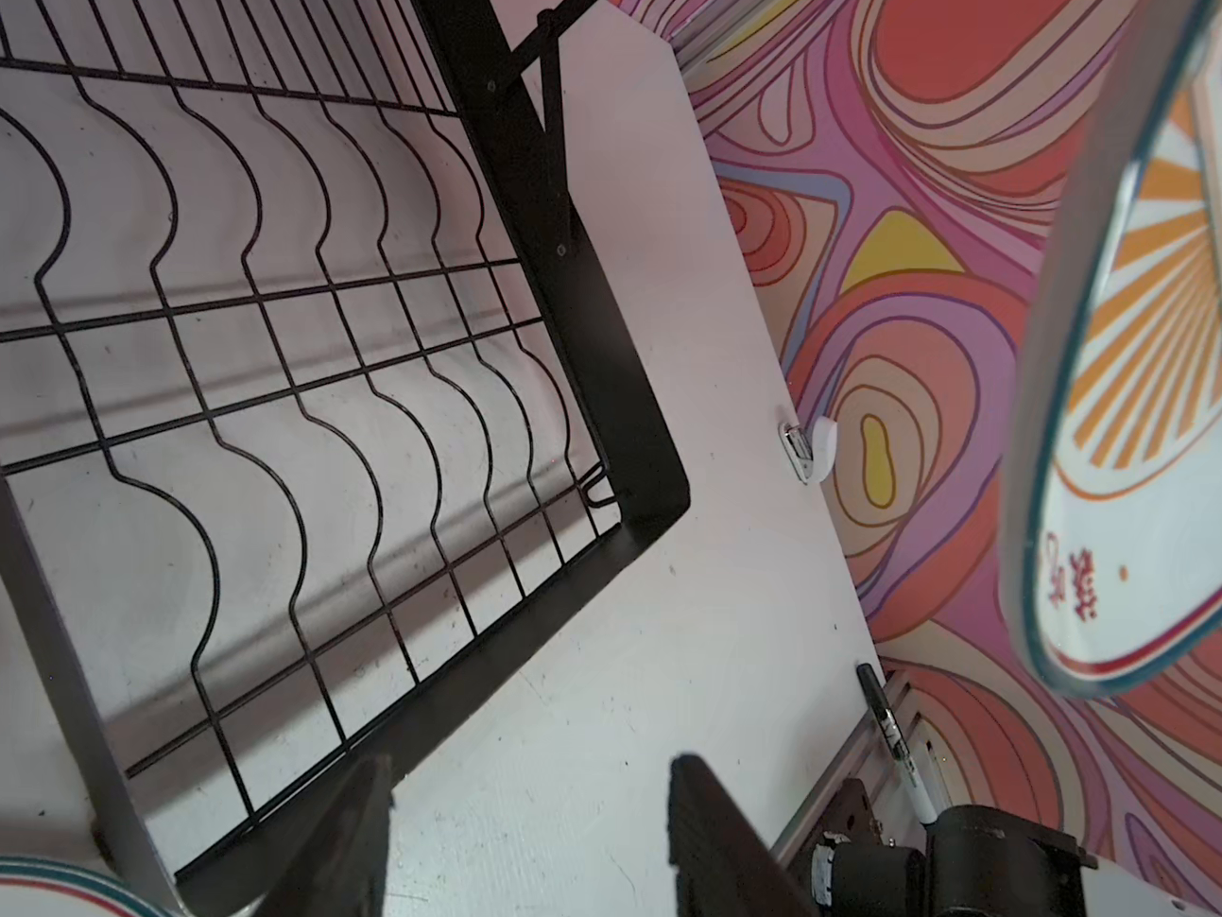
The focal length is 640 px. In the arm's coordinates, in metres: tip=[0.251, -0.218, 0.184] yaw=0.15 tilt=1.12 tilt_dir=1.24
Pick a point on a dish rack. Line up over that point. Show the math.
Dish rack: at (282, 371)
Where the gripper would land: (160, 790)
Gap right in the image: about 0.005 m
Gap up in the image: about 0.138 m
Image right, in the arm's axes = (cos(yaw), sin(yaw)) = (cos(0.15), sin(0.15)) = (0.989, 0.149)
Image up, in the arm's axes = (-sin(yaw), cos(yaw)) = (-0.149, 0.989)
Move = gap right * image right + gap up * image up = 0.005 * (0.989, 0.149) + 0.138 * (-0.149, 0.989) = (-0.016, 0.137) m
New position = tip + move = (0.251, -0.218) + (-0.016, 0.137) = (0.235, -0.081) m
Length of the move = sqrt((-0.016)^2 + 0.137^2) = 0.138 m
Lined up to begin with (within 0.02 m)? 0.138 >= 0.02, so no
